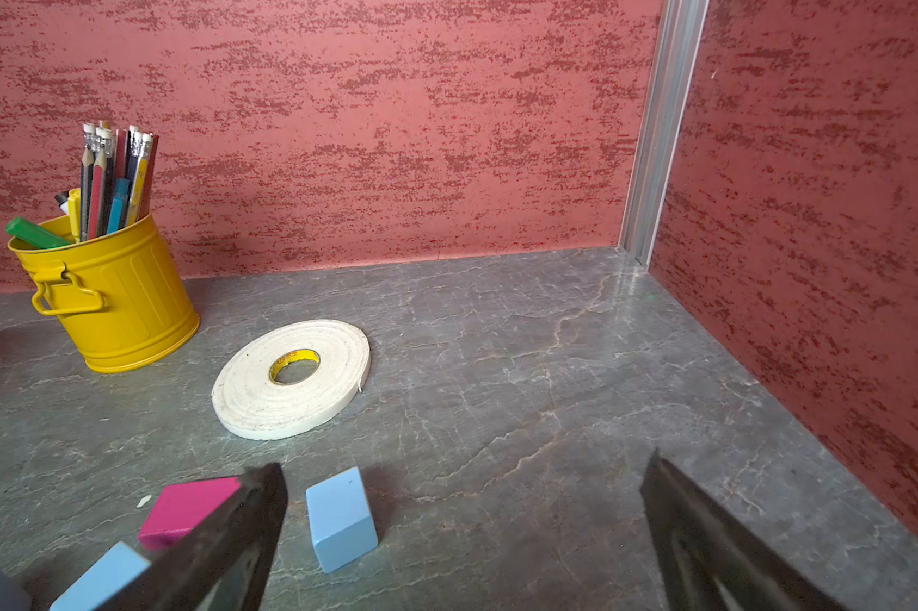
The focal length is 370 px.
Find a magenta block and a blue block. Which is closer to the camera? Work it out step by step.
Magenta block: pixel (189, 500), depth ≈ 21.6 cm
Blue block: pixel (344, 537), depth ≈ 18.9 cm
Comparison: 18.9 < 21.6
Answer: blue block
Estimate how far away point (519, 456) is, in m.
0.248
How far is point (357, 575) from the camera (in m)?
0.195
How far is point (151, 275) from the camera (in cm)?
32.3
